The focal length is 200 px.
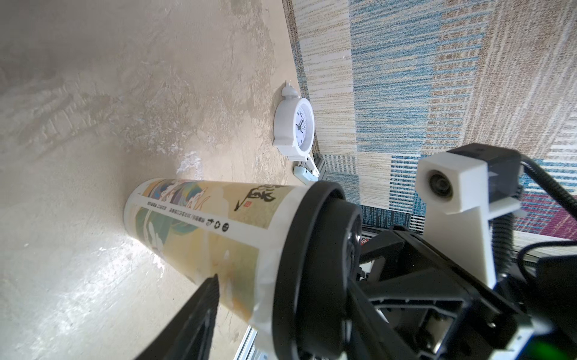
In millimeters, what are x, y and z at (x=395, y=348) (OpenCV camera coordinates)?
(34, 48, 59)

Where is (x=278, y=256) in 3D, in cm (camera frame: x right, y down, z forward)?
(0.0, 3.2, 8.5)

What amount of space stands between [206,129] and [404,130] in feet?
1.445

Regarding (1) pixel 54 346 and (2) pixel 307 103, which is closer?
(1) pixel 54 346

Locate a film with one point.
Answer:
[269, 256]

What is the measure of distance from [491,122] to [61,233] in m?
0.610

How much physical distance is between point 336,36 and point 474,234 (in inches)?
16.39

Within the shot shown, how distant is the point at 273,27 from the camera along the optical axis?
1.053 feet

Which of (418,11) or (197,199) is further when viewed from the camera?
(418,11)

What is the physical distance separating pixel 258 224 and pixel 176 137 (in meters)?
0.148

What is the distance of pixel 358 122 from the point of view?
506 mm

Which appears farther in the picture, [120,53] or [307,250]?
[120,53]

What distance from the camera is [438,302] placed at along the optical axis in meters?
0.128

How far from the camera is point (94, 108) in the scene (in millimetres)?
143

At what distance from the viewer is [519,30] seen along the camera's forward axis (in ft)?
0.975

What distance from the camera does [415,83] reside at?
0.397 meters

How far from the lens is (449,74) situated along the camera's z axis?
0.363 metres

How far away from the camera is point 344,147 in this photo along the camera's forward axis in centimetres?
57.4
